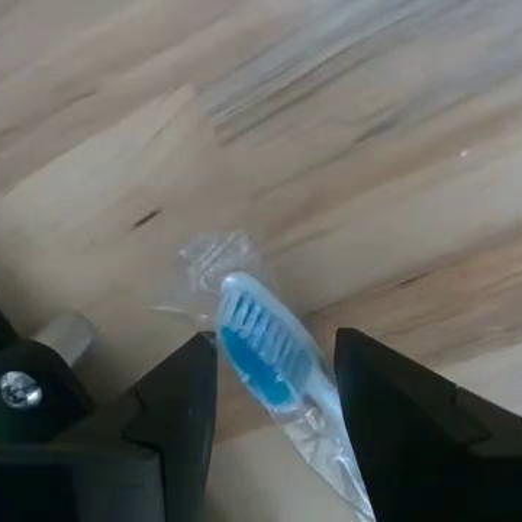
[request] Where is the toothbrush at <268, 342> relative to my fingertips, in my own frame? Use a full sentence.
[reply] In the tool frame, the toothbrush at <268, 342> is offset from the fingertips by 0.3 cm to the left, 0.3 cm up and 0.4 cm back.
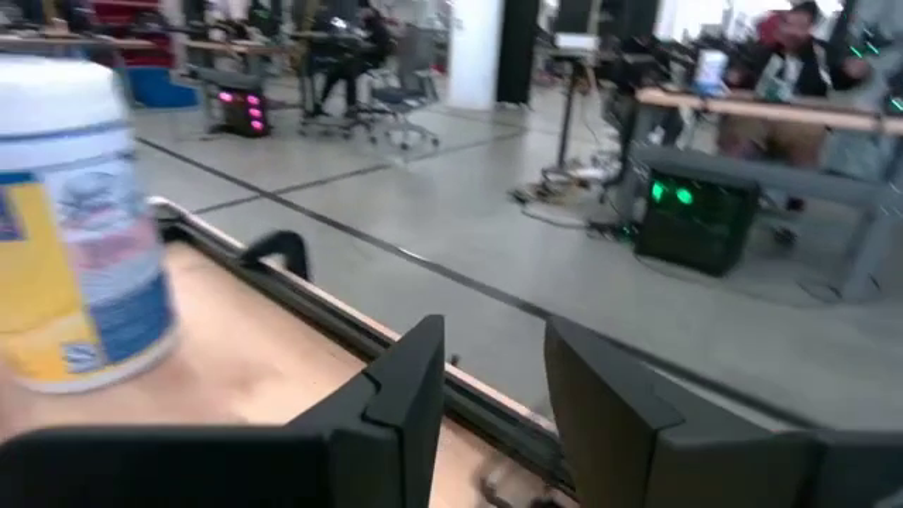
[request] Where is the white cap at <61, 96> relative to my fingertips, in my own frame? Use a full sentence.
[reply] In the tool frame, the white cap at <61, 96> is offset from the fingertips by 23.4 cm to the left, 4.9 cm up and 17.9 cm forward.
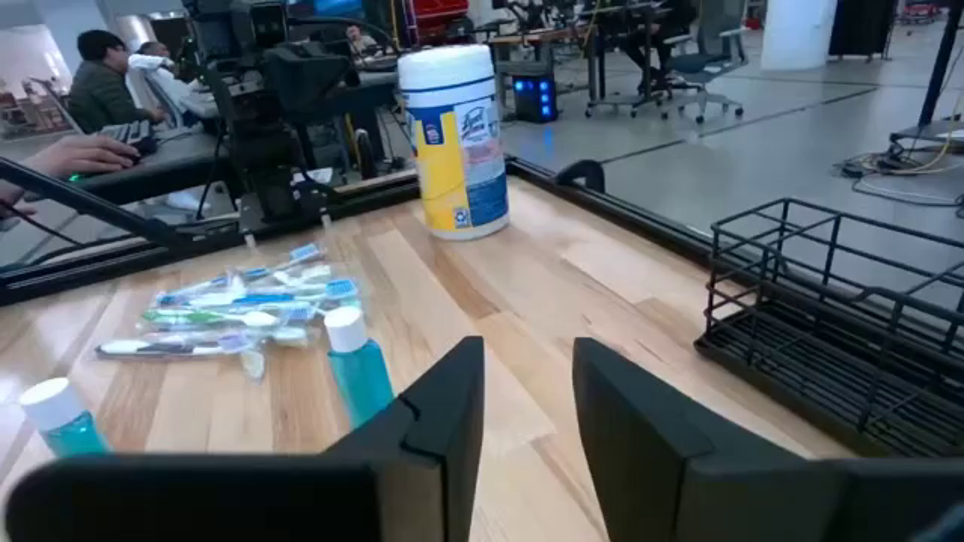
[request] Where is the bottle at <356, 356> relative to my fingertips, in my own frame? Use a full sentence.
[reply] In the tool frame, the bottle at <356, 356> is offset from the fingertips by 8.8 cm to the left, 9.9 cm down and 16.9 cm forward.
